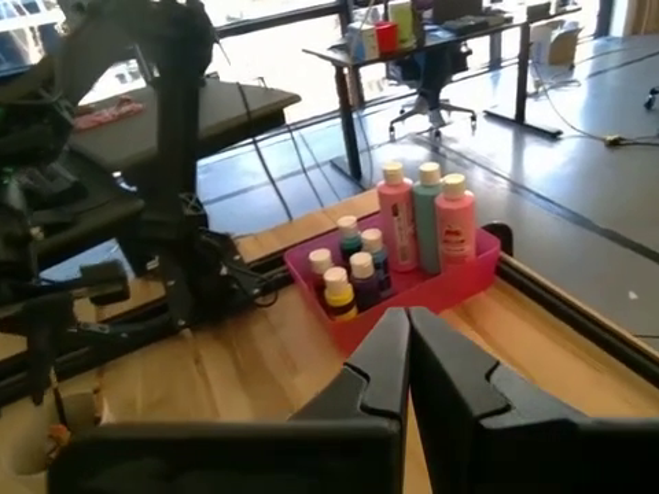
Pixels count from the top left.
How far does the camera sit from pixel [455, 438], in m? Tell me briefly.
The camera is separated from pixel [455, 438] by 0.066 metres.
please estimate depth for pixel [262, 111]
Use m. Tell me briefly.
In camera coordinates, pixel [262, 111] has a depth of 1.011 metres.
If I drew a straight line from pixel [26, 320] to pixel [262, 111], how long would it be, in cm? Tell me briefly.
In the real scene, pixel [26, 320] and pixel [262, 111] are separated by 74.5 centimetres, point to point.
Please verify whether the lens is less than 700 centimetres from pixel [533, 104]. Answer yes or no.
yes
